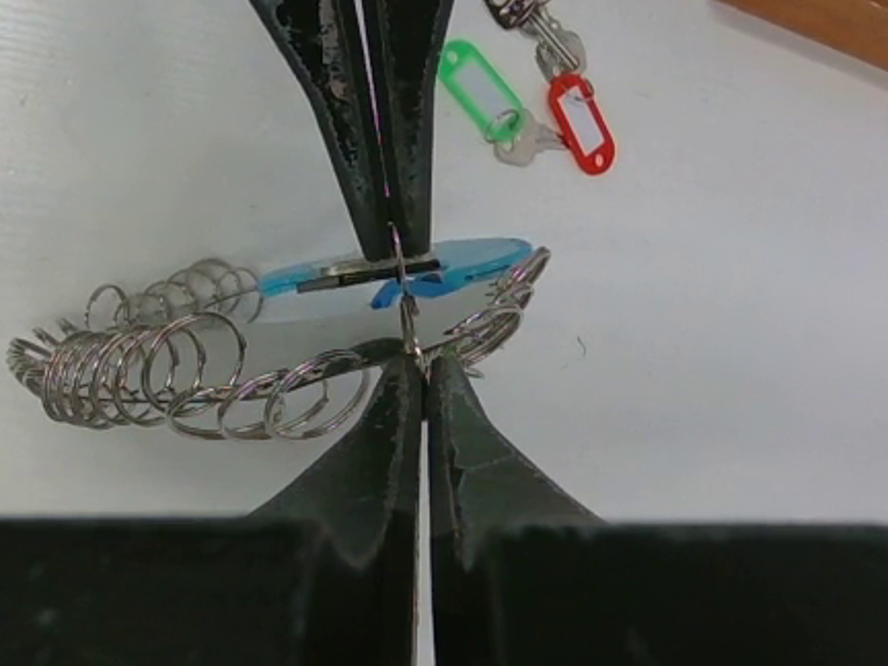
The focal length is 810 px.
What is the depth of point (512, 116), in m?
0.344
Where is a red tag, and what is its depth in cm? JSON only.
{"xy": [572, 99], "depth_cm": 35.7}
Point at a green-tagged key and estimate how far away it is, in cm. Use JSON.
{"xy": [467, 75], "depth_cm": 33.8}
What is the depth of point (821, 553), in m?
0.033
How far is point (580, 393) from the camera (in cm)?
36.5
